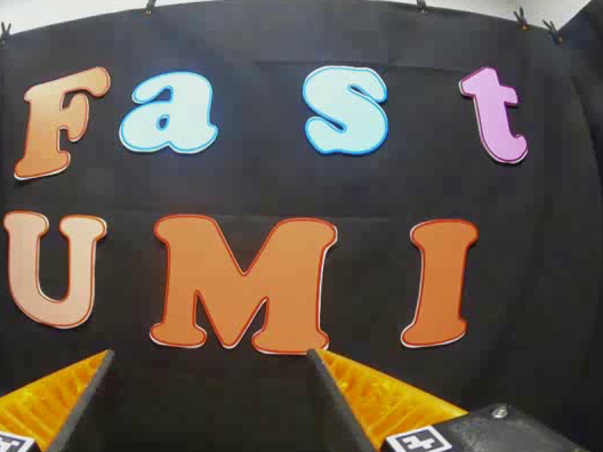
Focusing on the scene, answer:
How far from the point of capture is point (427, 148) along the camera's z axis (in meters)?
0.730

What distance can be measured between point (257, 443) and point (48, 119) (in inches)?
38.79

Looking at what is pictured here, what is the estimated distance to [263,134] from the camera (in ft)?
2.387

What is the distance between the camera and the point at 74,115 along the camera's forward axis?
72.8cm

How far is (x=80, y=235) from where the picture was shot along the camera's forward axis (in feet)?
2.277

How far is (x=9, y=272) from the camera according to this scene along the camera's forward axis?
685 mm

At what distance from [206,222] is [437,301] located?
489mm

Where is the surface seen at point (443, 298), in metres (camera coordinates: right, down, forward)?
(0.287, 0.164, 0.694)

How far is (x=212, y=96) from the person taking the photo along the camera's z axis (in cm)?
73.7

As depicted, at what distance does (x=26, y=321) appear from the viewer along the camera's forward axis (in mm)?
679

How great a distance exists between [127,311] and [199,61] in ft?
2.135

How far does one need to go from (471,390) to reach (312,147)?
687 millimetres

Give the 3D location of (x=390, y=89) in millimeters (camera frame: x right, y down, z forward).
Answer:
(204, -327, 745)

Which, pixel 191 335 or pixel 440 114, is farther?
pixel 440 114

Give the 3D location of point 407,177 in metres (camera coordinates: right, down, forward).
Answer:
(0.214, -0.105, 0.722)

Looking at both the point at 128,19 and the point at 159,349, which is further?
the point at 128,19

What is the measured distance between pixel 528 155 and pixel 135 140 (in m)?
0.887

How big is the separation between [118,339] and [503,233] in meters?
0.836

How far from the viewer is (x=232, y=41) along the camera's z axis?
758 millimetres

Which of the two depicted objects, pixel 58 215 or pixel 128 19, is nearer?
pixel 58 215

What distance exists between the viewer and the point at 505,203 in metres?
0.722
